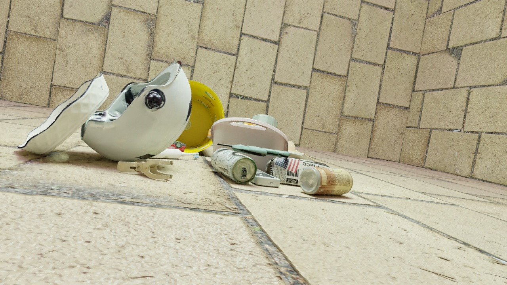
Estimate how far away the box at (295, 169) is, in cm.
86.3
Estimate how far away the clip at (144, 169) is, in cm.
66.6
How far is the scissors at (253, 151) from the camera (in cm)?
82.3
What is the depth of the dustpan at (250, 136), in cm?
99.2
